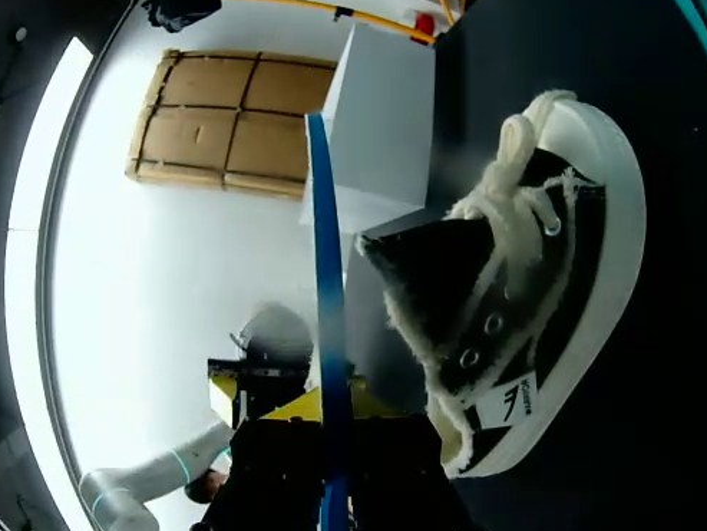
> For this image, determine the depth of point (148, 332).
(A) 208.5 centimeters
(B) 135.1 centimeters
(B) 135.1 centimeters
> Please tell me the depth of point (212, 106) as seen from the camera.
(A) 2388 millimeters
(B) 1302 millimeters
(B) 1302 millimeters
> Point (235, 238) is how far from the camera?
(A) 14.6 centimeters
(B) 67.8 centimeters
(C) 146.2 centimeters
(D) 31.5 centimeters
(C) 146.2 centimeters
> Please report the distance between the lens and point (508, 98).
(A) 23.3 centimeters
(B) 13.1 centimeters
(A) 23.3 centimeters
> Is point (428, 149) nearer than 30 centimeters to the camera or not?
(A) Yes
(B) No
(B) No
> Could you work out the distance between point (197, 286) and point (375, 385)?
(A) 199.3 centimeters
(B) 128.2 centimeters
(B) 128.2 centimeters
